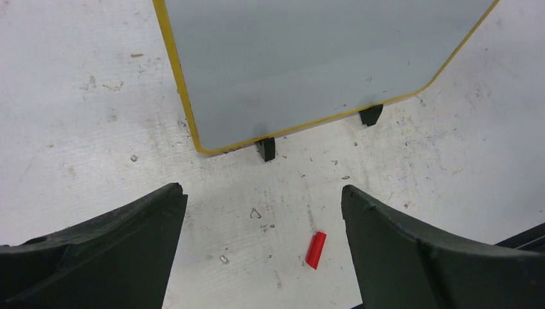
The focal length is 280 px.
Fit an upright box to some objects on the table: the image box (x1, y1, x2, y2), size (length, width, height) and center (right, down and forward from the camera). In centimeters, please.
1. black plastic clip: [256, 137, 276, 162], [2.3, 1.6, 2.8], [-0.7, -0.5, 31.0] cm
2. black plastic clip: [359, 104, 383, 127], [2.2, 1.5, 3.2], [12.0, -4.6, 34.4] cm

